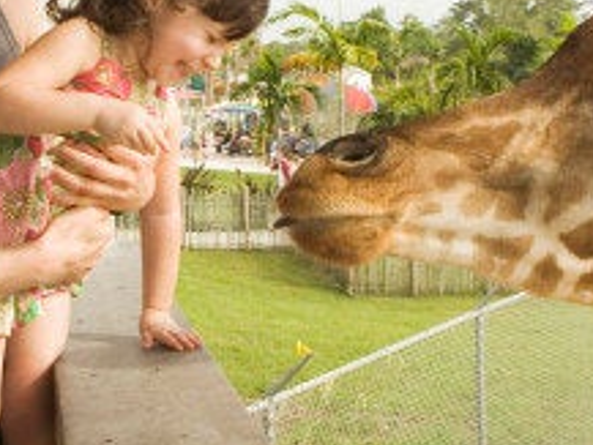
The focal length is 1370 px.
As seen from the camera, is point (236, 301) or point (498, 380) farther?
point (236, 301)

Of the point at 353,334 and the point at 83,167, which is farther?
the point at 353,334

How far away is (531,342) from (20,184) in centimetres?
761

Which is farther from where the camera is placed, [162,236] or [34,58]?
[162,236]

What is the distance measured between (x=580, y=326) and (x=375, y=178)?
7967 mm

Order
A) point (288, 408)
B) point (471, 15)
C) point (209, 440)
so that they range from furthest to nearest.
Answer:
point (471, 15)
point (288, 408)
point (209, 440)

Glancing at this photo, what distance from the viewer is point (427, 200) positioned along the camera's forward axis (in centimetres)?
187

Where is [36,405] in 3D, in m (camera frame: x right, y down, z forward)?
(-0.39, 0.28, 2.10)

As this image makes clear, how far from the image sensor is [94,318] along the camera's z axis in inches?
101

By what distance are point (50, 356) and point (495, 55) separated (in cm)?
1459

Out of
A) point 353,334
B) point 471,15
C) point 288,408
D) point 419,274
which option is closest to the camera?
point 288,408

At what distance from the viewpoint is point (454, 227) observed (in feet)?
6.25

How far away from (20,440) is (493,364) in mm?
7154

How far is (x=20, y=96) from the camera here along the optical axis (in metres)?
1.83

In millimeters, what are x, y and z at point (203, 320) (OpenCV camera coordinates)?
(-1023, 1089, 15363)

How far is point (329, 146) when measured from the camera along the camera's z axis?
1.83 meters

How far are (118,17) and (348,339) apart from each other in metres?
12.9

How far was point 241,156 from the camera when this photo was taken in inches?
1261

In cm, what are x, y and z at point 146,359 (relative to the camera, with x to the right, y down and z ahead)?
(-23, 21, 218)

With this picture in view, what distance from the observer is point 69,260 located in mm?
1857

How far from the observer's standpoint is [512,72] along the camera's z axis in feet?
60.2

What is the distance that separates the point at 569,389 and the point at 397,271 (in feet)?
27.1

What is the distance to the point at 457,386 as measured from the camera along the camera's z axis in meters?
8.08
